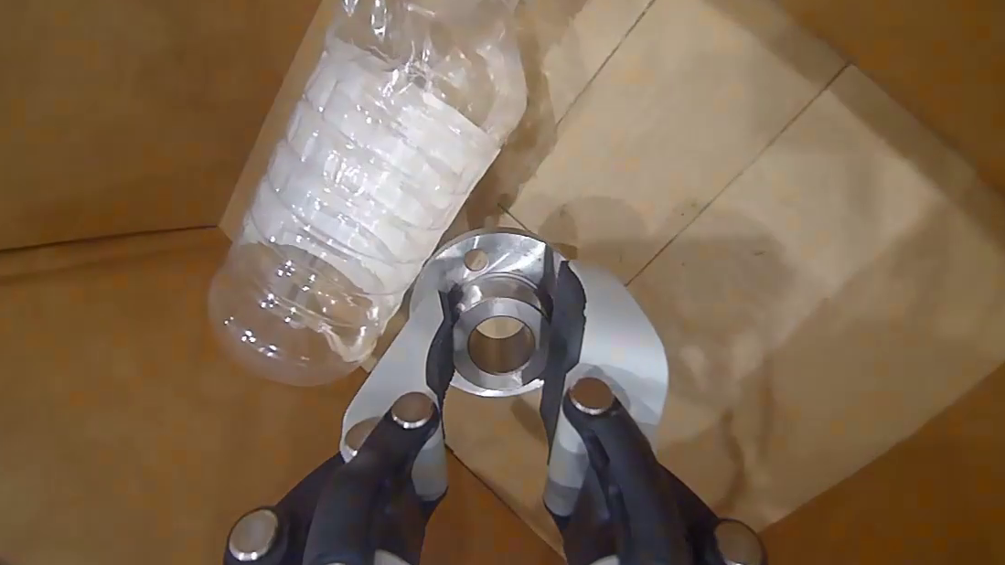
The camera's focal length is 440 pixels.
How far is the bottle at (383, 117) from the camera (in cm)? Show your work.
True span ≈ 6.7 cm
Endpoints: (307, 83), (490, 165)
Span in the image = √((490 - 307)² + (165 - 83)²) = 201 px
Depth = focal length · true span / span in the image = 440 · 6.7 / 201 = 14.7 cm
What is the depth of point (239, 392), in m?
0.177
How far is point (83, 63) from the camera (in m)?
0.127
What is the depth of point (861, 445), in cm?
15.1
